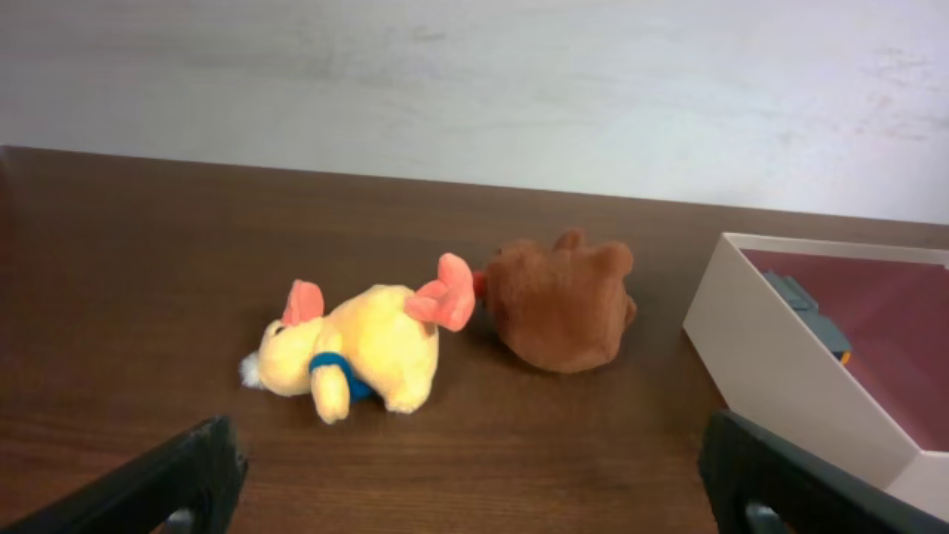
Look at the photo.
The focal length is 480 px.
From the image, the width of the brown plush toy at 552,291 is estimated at 3.7 inches.
